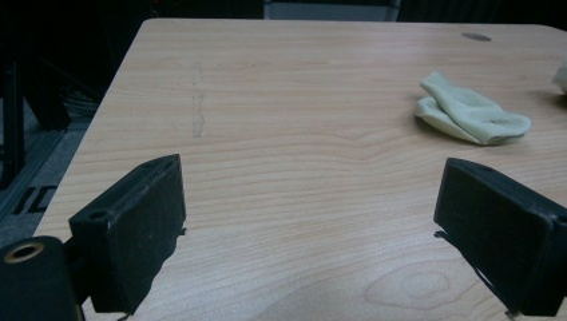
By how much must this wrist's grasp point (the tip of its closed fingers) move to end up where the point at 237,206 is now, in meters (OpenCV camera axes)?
(-0.037, 0.019, 0.057)

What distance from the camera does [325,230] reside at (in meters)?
0.161

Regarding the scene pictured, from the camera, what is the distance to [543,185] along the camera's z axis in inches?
7.98

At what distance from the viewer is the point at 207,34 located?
16.75 inches

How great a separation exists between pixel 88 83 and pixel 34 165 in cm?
38.0

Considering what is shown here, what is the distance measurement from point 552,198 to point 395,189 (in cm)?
10.7

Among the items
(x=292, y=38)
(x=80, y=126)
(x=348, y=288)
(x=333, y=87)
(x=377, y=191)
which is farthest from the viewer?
(x=80, y=126)

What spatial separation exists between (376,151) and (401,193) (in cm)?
4.4

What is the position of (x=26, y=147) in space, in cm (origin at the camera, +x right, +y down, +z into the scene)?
(-96.2, -4.9, 107.5)

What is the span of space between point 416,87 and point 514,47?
300 millimetres

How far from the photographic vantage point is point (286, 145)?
0.221 m

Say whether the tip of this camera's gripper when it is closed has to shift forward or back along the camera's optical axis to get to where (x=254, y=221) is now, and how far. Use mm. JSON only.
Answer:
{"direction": "forward", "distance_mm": 49}

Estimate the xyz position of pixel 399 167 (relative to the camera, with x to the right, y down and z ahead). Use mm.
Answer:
(83, 5, 208)

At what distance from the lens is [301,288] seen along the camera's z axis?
0.134 meters

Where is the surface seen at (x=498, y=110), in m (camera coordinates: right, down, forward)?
(0.191, -0.045, 0.257)

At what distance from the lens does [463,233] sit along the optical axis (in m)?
0.083

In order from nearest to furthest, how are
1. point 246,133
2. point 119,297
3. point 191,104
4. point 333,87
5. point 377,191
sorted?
point 119,297
point 377,191
point 246,133
point 191,104
point 333,87

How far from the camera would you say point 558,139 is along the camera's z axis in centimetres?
25.2

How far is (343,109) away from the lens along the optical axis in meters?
0.270

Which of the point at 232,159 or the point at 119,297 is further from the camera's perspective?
the point at 232,159

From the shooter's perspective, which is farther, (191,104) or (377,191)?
(191,104)

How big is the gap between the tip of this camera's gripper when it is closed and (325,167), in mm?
92

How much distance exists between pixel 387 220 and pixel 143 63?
0.999 ft

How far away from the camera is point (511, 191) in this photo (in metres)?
0.071

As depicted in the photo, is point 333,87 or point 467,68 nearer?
point 333,87

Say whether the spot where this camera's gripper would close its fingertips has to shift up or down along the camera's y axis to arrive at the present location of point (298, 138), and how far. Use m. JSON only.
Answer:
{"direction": "up", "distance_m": 0.025}

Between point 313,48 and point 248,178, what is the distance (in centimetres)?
27.8
